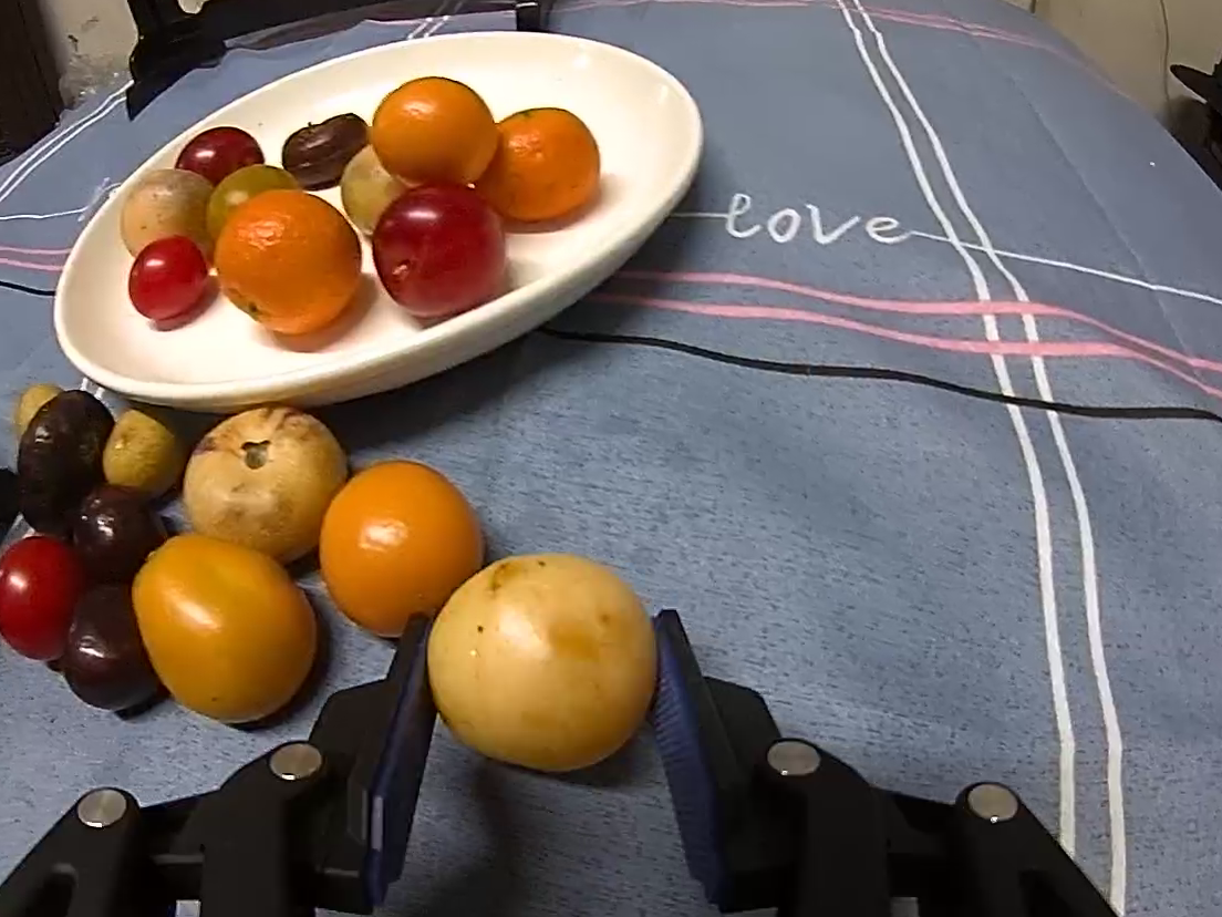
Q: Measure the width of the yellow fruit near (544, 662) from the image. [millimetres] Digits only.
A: 36
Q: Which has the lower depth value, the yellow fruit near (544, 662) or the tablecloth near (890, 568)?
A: yellow fruit
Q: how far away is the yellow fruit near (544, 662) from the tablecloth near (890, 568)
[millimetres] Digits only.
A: 90
